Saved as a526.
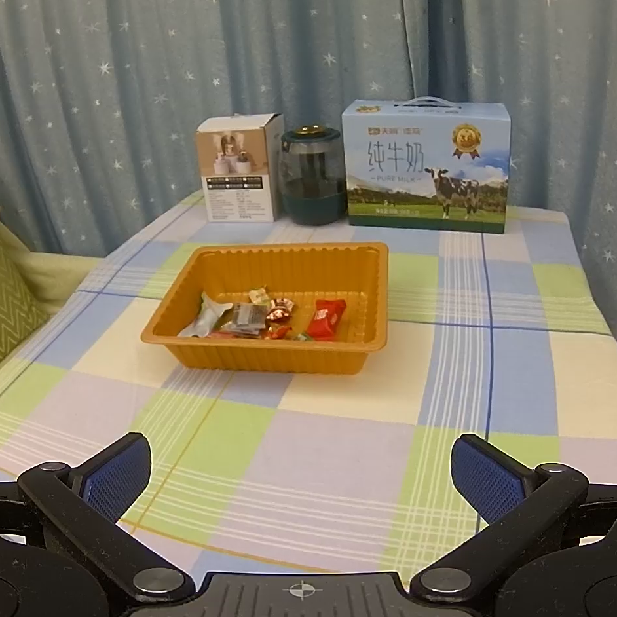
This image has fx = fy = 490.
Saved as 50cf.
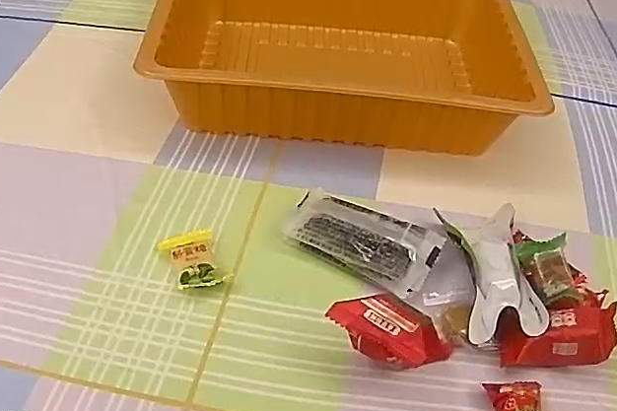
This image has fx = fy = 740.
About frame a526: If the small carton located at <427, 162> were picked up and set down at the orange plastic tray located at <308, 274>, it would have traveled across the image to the left.
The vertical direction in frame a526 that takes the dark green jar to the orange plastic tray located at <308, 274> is down.
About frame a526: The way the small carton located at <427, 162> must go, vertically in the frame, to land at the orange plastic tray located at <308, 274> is down.
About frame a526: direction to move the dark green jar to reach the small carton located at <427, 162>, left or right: right
